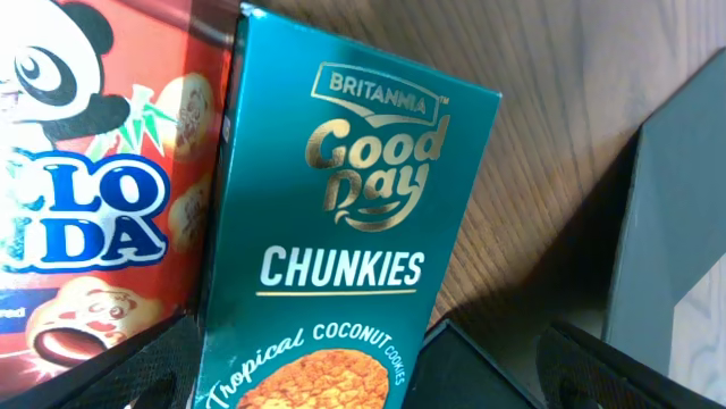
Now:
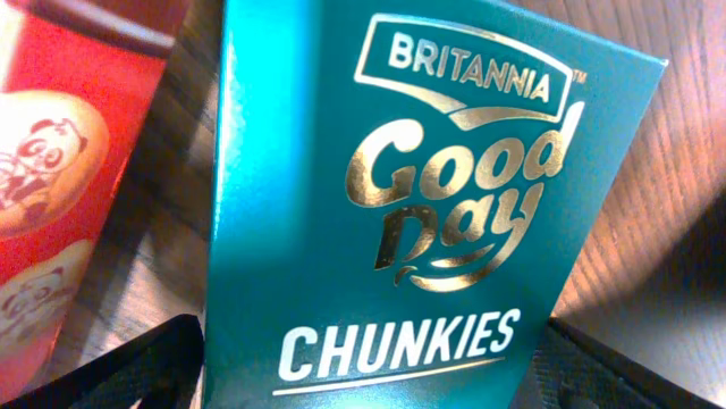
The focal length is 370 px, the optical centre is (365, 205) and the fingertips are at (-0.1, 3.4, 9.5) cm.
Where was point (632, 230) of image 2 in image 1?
[511, 234]
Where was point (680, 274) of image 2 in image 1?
[556, 273]
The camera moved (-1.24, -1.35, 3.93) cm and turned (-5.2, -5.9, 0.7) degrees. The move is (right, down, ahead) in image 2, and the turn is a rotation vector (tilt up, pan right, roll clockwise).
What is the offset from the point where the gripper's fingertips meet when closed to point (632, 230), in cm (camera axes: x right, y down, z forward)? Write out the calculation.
Match in image 1: (511, 234)
Lens distortion: small
Without the rotation = (511, 234) rotated by (5.2, 5.9, -0.7) degrees = (557, 199)
Parallax in x = 557 - 632 = -75 px
Pixels from centre = 557 - 365 = 192 px
Depth = (focal length * move right - pixels from centre * move ahead) / parallax = (370 * (-1.24) - 192 * 3.93) / (-75) = (-458.8 - 754.56) / (-75) = -1213.36 / (-75) = 16.2 cm
Right of the camera ≈ 11.9 cm
Down from the camera ≈ 1.1 cm
Offset = (right, down, depth) - fingertips = (11.9, 1.1, 16.2) - (-0.1, 3.4, 9.5) = (12.0, -2.3, 6.7) cm
Is that point where the fingertips would close? no
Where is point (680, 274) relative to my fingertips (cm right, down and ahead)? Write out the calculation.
Match in image 1: (556, 273)
Lens distortion: small
Without the rotation = (556, 273) rotated by (5.2, 5.9, -0.7) degrees = (605, 239)
Parallax in x = 605 - 680 = -75 px
Pixels from centre = 605 - 365 = 240 px
Depth = (focal length * move right - pixels from centre * move ahead) / parallax = (370 * (-1.24) - 240 * 3.93) / (-75) = (-458.8 - 943.2) / (-75) = -1402 / (-75) = 18.7 cm
Right of the camera ≈ 16.1 cm
Down from the camera ≈ 3.5 cm
Offset = (right, down, depth) - fingertips = (16.1, 3.5, 18.7) - (-0.1, 3.4, 9.5) = (16.2, 0.1, 9.2) cm
Is that point where the fingertips would close? no
